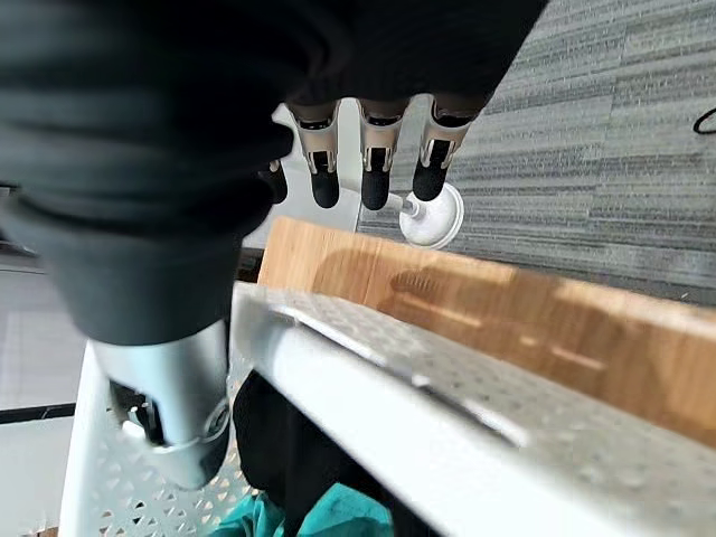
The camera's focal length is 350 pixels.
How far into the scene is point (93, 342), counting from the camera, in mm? 78 mm.
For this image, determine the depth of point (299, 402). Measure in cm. 10.2 cm.
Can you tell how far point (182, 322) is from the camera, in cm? 7.5 cm.
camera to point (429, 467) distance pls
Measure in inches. 2.7 in.
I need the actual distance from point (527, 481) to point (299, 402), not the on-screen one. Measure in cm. 6.1 cm.
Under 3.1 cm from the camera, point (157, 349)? No.
